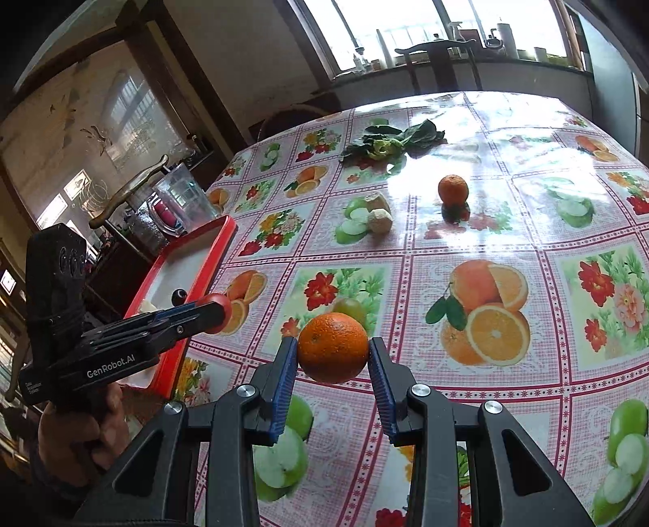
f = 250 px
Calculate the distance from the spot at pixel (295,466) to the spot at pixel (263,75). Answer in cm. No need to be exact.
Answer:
201cm.
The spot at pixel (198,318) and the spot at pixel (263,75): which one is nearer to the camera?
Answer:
The spot at pixel (198,318).
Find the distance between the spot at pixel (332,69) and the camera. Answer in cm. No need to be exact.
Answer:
127cm.
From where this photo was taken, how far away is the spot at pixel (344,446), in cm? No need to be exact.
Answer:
13cm.
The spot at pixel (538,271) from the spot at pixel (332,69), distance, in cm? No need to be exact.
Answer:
183cm.
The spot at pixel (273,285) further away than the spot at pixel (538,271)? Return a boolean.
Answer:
True
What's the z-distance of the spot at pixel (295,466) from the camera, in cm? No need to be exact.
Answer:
13cm.
